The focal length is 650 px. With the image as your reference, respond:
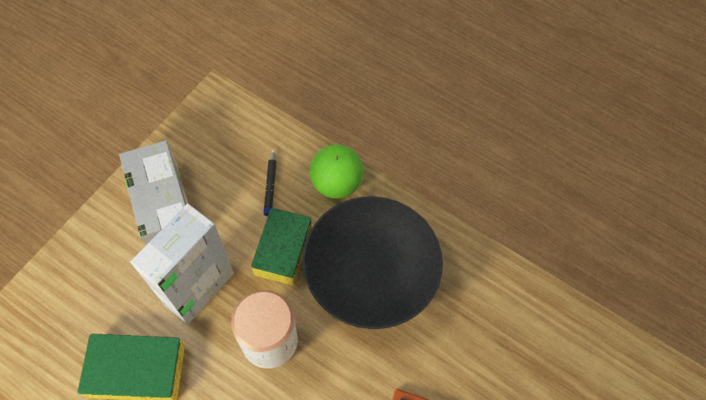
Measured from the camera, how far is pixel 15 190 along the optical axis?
1654 millimetres

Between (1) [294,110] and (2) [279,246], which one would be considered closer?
(2) [279,246]

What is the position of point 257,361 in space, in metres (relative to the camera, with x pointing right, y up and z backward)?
(-0.118, -0.200, -0.805)

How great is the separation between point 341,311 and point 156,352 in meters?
0.240

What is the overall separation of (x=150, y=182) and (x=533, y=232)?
42.58 inches

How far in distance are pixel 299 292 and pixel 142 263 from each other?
242 millimetres

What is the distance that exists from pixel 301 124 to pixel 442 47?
3.326 ft

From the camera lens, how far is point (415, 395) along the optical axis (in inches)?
32.50

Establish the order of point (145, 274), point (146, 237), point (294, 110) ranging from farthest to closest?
1. point (294, 110)
2. point (146, 237)
3. point (145, 274)

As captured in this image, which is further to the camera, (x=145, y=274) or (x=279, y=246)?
(x=279, y=246)

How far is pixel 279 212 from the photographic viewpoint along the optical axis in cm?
89.9

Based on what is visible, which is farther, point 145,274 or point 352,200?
point 352,200

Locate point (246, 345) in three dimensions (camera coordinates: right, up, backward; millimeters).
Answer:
(-123, -168, -749)

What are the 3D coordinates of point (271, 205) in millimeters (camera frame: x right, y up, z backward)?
(-117, -8, -935)

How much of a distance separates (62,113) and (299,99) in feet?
2.107

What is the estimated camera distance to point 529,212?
1684 mm

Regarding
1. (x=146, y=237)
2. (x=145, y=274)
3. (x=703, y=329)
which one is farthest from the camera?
(x=703, y=329)

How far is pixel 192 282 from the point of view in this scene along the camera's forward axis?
2.591 ft

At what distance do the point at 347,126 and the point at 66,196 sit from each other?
2.466 feet

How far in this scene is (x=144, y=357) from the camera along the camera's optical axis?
2.651ft

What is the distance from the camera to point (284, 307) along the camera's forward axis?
768 millimetres

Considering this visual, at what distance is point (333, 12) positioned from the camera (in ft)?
6.371

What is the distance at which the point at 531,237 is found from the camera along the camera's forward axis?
165.4 centimetres
